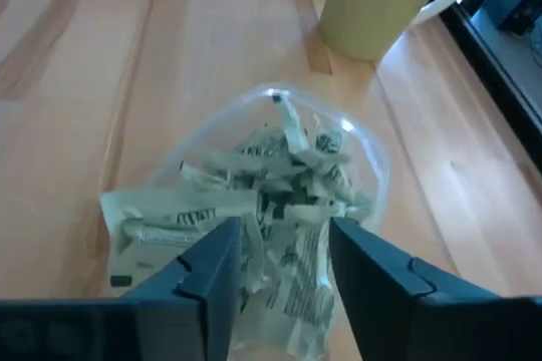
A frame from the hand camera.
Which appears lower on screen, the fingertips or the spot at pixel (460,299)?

the spot at pixel (460,299)

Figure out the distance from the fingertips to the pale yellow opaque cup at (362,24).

25 centimeters

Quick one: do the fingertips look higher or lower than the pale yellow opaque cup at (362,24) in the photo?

lower

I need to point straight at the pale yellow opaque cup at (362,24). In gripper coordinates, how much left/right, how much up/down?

right: 8 centimeters; up: 8 centimeters

